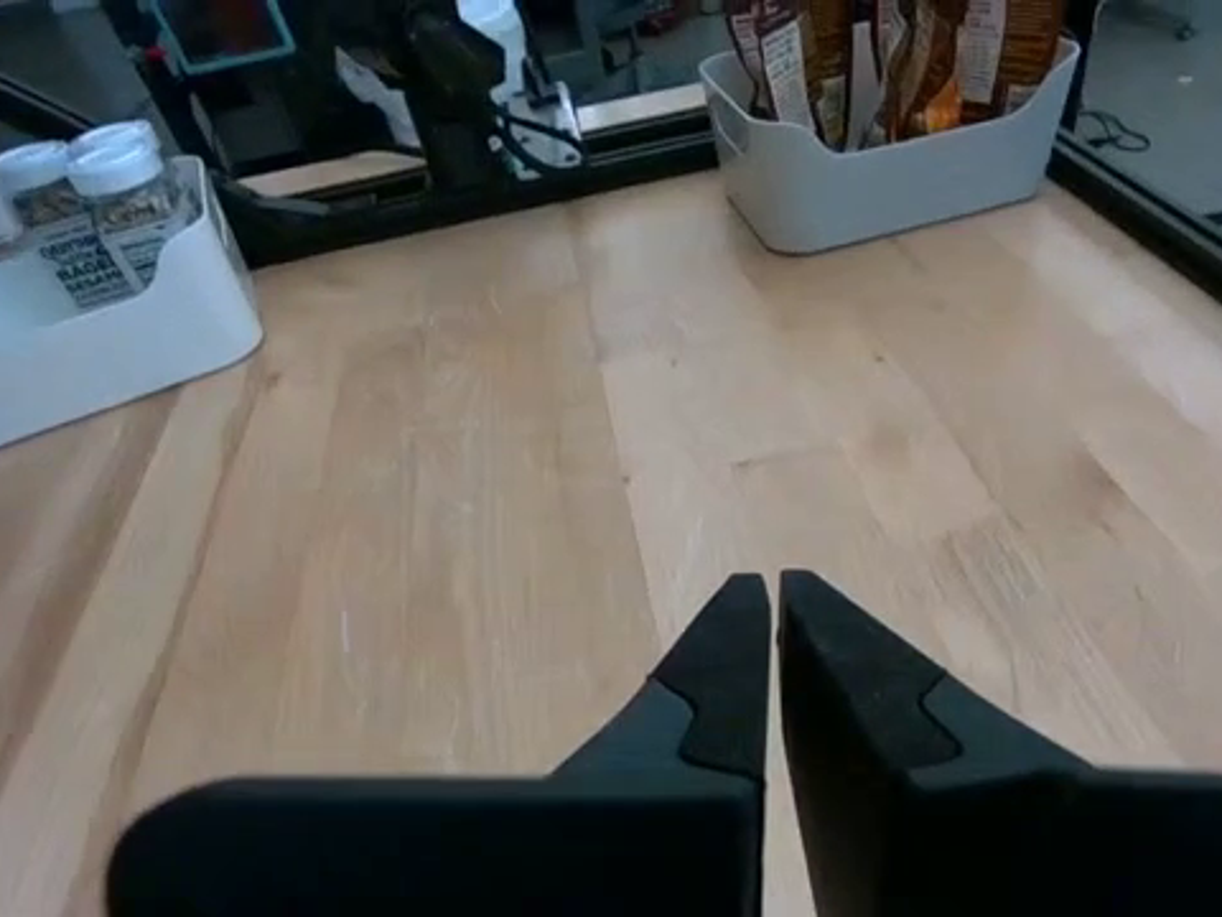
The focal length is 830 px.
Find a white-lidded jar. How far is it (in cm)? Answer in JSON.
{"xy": [120, 177], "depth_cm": 43.1}
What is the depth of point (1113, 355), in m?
0.38
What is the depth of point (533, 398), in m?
0.41
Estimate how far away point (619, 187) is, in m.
0.59
